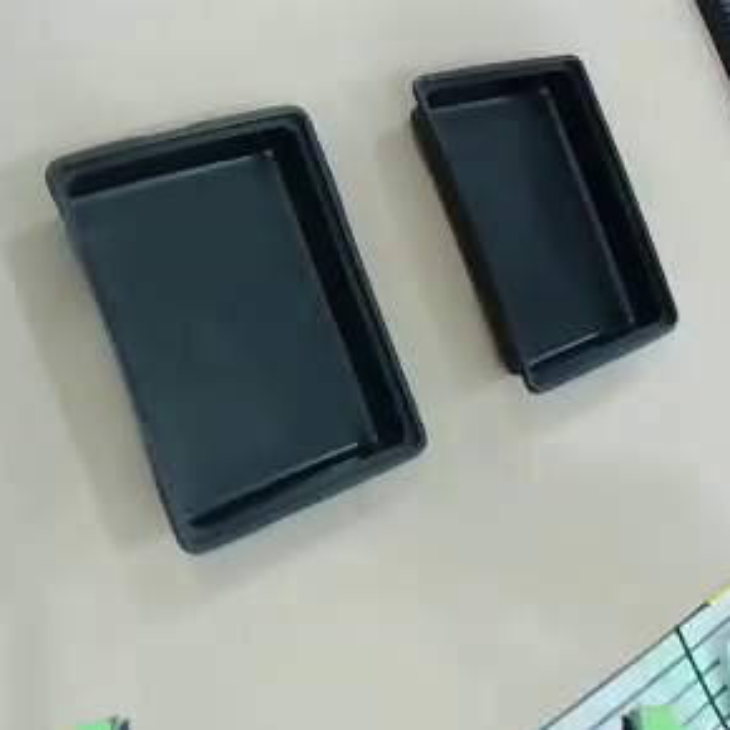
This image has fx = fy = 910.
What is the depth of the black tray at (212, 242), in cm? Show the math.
Physical size ~ 18.9 cm
Edge pixels: (173, 134), (306, 504)
Apparent size = sqrt((306 - 173)**2 + (504 - 134)**2) = 393 px
Depth = focal length * physical size / apparent size = 910 * 18.9 / 393 = 43.8 cm
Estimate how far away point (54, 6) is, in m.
0.403
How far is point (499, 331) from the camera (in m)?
0.505
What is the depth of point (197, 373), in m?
0.434
